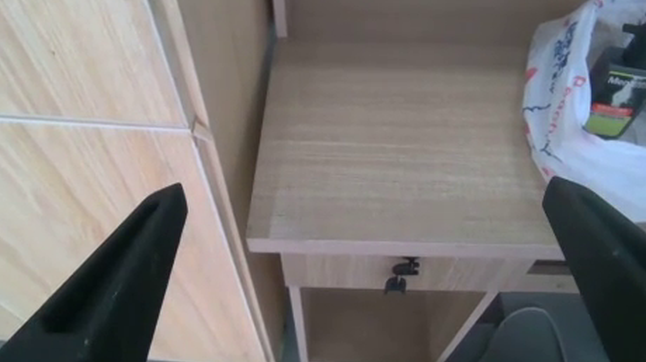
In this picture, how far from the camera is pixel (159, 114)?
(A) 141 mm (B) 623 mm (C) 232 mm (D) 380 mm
D
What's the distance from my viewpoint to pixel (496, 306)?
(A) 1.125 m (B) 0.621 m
A
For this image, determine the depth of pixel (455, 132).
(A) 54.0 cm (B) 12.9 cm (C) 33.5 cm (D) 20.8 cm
A
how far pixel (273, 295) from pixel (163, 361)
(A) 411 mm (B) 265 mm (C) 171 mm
A
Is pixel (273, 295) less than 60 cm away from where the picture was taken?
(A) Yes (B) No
B
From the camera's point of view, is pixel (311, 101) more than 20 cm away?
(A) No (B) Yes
B
